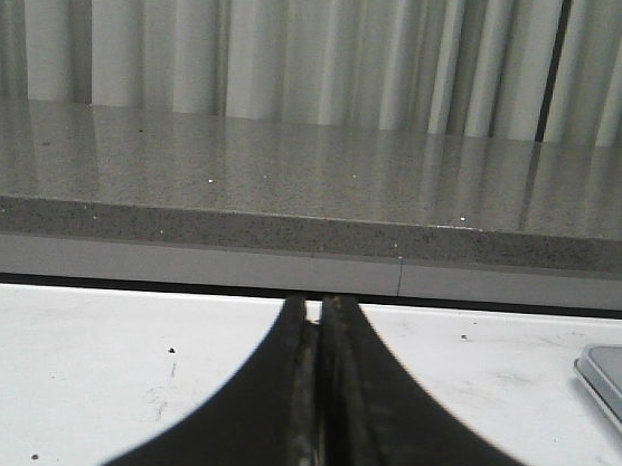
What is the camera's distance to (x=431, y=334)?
550mm

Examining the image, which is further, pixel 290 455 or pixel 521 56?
pixel 521 56

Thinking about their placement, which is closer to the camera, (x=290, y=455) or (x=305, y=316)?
(x=290, y=455)

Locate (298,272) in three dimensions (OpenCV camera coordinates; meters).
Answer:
(-0.014, 0.042, 0.596)

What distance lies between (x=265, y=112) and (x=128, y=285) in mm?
654

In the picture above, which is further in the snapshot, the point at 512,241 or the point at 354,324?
the point at 512,241

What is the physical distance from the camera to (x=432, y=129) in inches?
46.04

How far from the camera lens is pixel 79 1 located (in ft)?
3.66

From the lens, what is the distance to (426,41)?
1129mm

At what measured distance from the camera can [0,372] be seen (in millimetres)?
448

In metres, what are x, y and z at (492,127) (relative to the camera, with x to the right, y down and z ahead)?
(0.406, -0.235, 1.210)

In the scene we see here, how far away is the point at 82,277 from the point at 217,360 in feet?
0.69

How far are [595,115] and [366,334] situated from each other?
1265 millimetres

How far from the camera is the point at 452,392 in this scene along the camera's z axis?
462 millimetres

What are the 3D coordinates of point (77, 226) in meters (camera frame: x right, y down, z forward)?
(-0.240, -0.007, 0.576)

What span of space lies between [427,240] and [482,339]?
11.2 cm

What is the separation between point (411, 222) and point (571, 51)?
0.78 meters

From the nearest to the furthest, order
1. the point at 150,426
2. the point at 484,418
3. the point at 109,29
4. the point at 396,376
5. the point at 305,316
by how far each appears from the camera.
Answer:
the point at 396,376 → the point at 305,316 → the point at 150,426 → the point at 484,418 → the point at 109,29

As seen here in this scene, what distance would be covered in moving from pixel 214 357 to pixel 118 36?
0.85 meters

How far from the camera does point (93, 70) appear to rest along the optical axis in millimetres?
1129

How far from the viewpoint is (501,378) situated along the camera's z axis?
486 mm

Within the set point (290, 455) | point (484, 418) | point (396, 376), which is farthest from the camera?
point (484, 418)

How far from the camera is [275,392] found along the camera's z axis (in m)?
0.08
